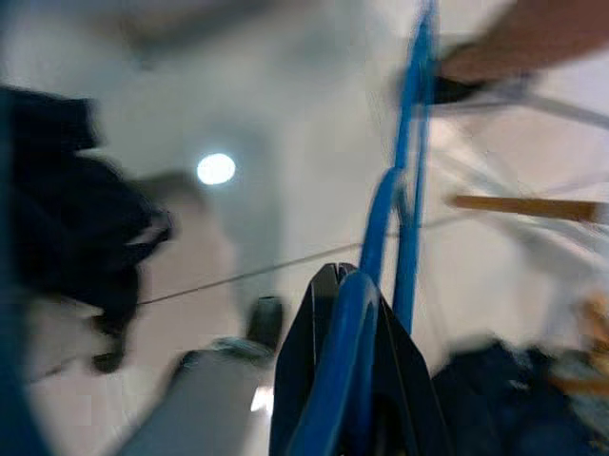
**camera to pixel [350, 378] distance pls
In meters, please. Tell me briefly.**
0.065 m from the camera.

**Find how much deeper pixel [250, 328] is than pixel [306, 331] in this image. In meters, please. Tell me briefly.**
Around 0.512 m, I think.

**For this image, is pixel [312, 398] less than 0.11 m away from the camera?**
Yes

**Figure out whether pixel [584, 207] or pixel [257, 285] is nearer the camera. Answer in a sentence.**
It's pixel [584, 207].

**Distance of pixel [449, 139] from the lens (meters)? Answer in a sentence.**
The camera is 0.695 m from pixel [449, 139].

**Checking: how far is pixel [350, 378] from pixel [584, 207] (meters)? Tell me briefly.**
Roughly 0.437 m.

